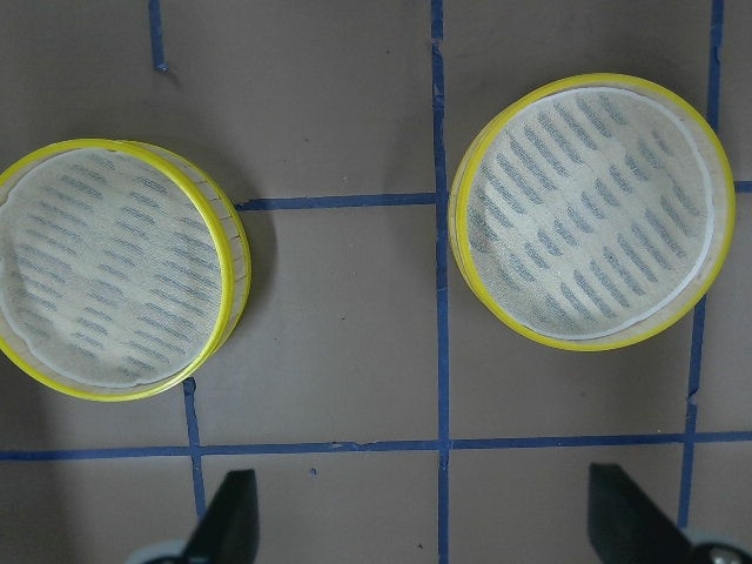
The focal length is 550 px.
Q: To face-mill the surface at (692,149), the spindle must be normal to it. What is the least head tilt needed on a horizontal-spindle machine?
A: about 19°
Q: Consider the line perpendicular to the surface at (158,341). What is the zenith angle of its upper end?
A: about 3°
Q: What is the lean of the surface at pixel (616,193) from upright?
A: about 89°
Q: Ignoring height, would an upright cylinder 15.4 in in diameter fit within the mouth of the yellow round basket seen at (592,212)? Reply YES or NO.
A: NO
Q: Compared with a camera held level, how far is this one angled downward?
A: about 80°
